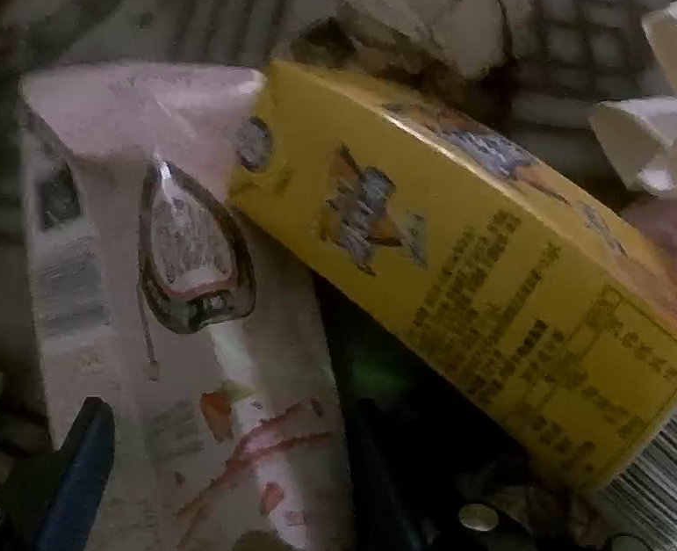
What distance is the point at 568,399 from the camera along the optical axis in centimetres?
8.5

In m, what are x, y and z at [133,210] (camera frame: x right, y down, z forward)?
(-0.049, -0.016, 0.123)

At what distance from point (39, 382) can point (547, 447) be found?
163 millimetres

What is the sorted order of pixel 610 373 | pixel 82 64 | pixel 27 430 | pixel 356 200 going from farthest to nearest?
pixel 82 64 → pixel 27 430 → pixel 356 200 → pixel 610 373

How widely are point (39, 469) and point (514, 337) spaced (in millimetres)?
87

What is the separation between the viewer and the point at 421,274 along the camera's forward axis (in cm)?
9.8

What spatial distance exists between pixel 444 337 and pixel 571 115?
111 mm

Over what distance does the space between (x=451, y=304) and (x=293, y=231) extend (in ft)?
0.12

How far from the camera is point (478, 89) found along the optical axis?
175 millimetres

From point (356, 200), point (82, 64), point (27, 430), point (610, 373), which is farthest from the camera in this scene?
point (82, 64)

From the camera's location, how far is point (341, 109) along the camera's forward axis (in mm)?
101

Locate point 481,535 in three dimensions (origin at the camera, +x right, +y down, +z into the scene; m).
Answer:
(0.024, 0.039, 0.075)

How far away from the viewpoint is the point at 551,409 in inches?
3.43

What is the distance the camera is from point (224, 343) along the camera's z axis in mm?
110

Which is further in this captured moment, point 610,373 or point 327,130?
point 327,130

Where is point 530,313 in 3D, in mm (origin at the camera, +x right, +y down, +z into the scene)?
(33, 6, 87)

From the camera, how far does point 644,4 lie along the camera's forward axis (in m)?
0.17

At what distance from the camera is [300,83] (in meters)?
0.11

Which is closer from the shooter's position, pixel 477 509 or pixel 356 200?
pixel 477 509

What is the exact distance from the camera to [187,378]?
111 millimetres

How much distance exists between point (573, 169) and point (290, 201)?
101 mm

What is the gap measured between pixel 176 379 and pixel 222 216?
1.49 inches
